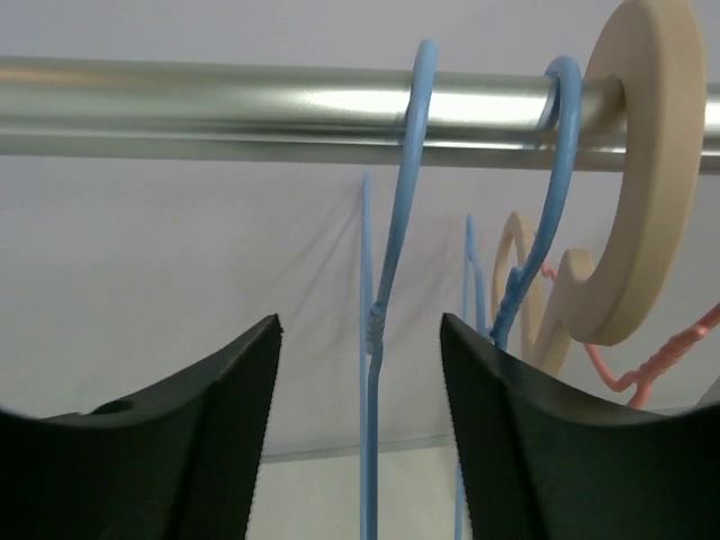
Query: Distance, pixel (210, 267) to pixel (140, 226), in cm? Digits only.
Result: 6.6
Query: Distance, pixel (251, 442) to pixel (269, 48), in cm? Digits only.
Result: 26.3
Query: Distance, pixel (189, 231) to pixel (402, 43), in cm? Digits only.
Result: 21.9
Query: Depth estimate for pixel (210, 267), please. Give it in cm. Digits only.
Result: 38.9
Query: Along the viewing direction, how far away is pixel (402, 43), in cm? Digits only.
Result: 29.6
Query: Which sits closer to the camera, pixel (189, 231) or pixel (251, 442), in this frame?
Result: pixel (251, 442)
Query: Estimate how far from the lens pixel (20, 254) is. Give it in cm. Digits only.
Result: 35.4
